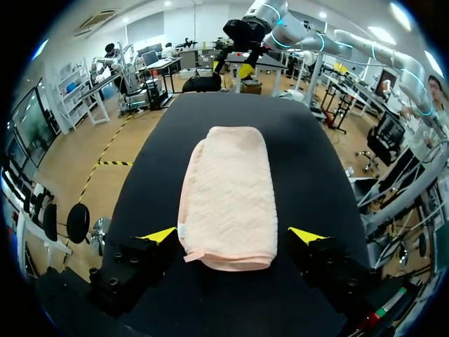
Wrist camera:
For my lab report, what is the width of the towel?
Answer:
approximately 20.5 cm
